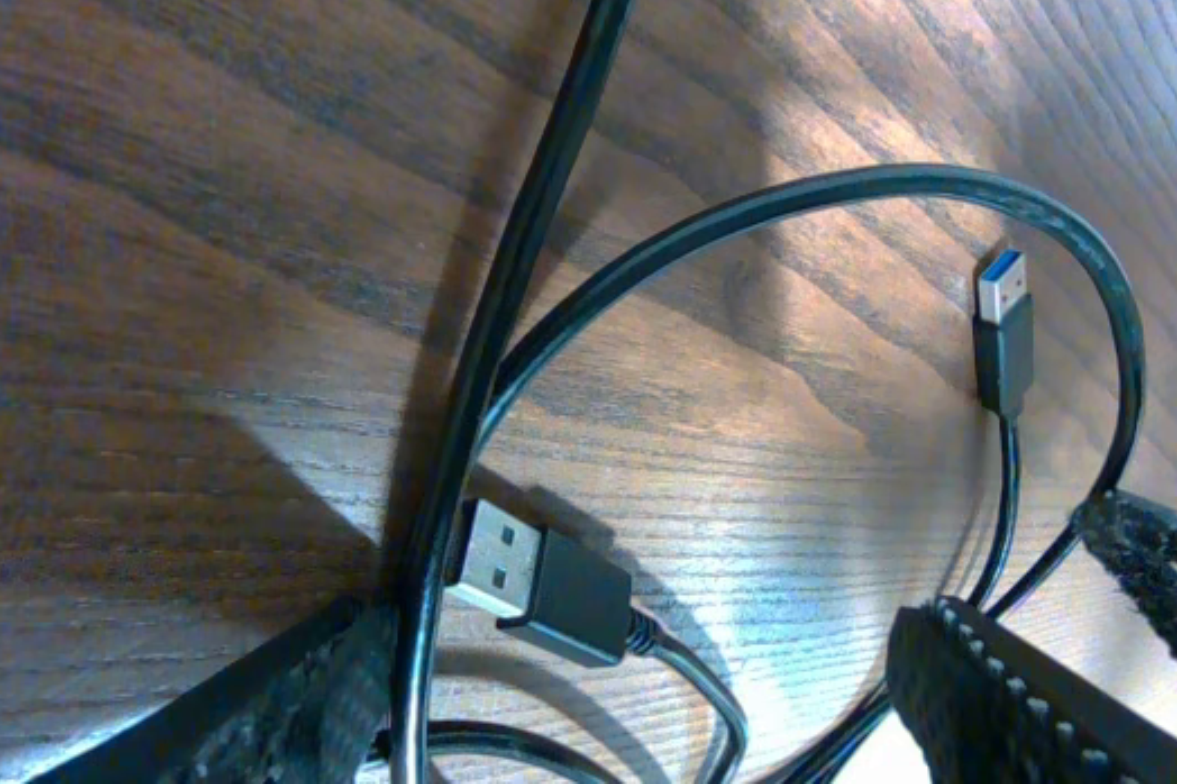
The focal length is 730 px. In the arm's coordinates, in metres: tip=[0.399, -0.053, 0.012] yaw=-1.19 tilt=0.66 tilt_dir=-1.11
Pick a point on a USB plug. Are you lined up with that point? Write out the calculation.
USB plug: pixel (1007, 304)
Going straight down, the gripper lands at: (577, 580)
Offset right in the picture ≈ 0.114 m
Offset up in the picture ≈ 0.021 m
Picture right, in the arm's axes = (cos(yaw), sin(yaw)) = (cos(-1.19), sin(-1.19)) = (0.372, -0.928)
Picture up, in the arm's axes = (-sin(yaw), cos(yaw)) = (0.928, 0.372)
Move = offset right · picture right + offset up · picture up = 0.114 · (0.372, -0.928) + 0.021 · (0.928, 0.372) = (0.062, -0.098) m
Target = tip + move = (0.399, -0.053) + (0.062, -0.098) = (0.461, -0.151) m
Length of the move = √(0.062² + (-0.098)²) = 0.116 m
Lined up (within 0.02 m)? 0.116 ≥ 0.02, so no
